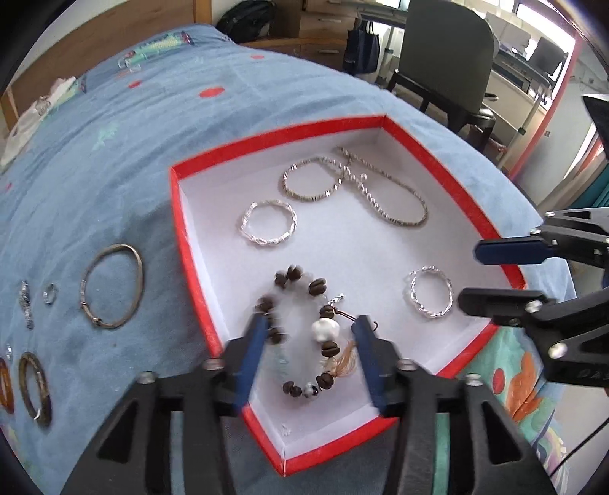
**Question:** distance from the point at column 415, row 113 to the point at column 318, row 274? Report lengths in mm.
**Answer:** 340 millimetres

**Question:** distance camera the point at column 176, row 281
Report lengths in mm.
**Answer:** 138 millimetres

**Question:** Which is farther from the spot the photo was taken from, the point at column 371, row 255 or the point at column 415, row 113?
**Answer:** the point at column 415, row 113

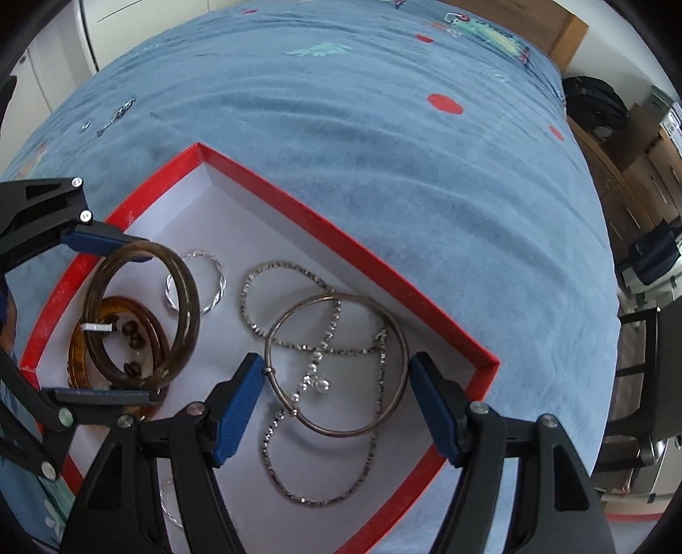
**Question:** distance from the point at column 385, row 179 to the point at column 382, row 206? Report lengths in mm.
**Answer:** 25 millimetres

**Question:** distance camera the point at column 385, row 179
Report lengths in mm.
**Answer:** 164 millimetres

**Question:** Which is farther from the spot the photo was taken from, the point at column 489, row 414 or the point at column 268, row 448?
**Answer:** the point at column 268, row 448

